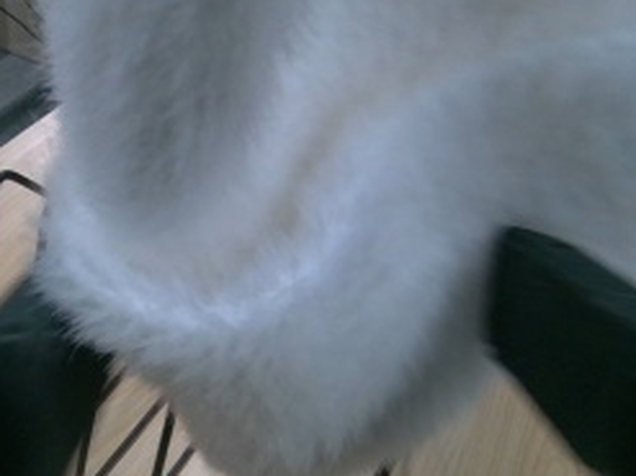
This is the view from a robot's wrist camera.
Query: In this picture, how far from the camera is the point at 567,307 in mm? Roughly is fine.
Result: 76 millimetres.
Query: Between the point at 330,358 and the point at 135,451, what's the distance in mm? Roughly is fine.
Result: 247 millimetres.
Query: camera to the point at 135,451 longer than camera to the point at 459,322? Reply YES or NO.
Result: YES.
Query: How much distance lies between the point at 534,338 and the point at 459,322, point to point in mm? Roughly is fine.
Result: 13 millimetres.
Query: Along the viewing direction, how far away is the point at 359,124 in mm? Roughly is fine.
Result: 93 millimetres.
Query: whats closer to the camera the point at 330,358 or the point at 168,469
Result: The point at 330,358.
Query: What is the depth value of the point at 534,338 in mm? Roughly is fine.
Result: 82 millimetres.
